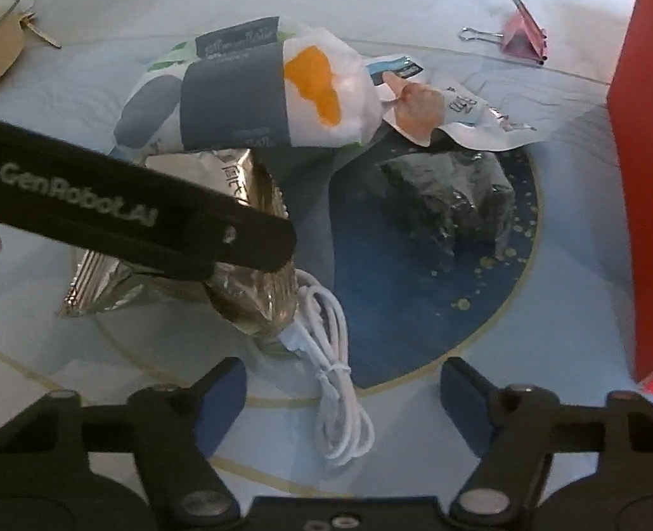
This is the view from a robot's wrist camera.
<question>Tell me how far into the scene the spot at pixel (414, 417) sits, measured from the camera.</question>
<answer>16.0 cm</answer>
<question>Please report the distance between the lens and the spot at pixel (21, 56).</question>
<answer>40.3 cm</answer>
<question>Tell me the distance from the viewpoint to the spot at pixel (441, 131).</question>
<answer>21.4 cm</answer>
<question>Would the spot at pixel (129, 201) be more than 19 cm from the camera in this shot?</question>
<answer>no</answer>
<question>How far does the spot at pixel (92, 34) lie from the point of view of this shot?</question>
<answer>40.0 cm</answer>
<question>Tell me how far it is between the spot at pixel (92, 34) and the spot at pixel (463, 222).</question>
<answer>42.9 cm</answer>
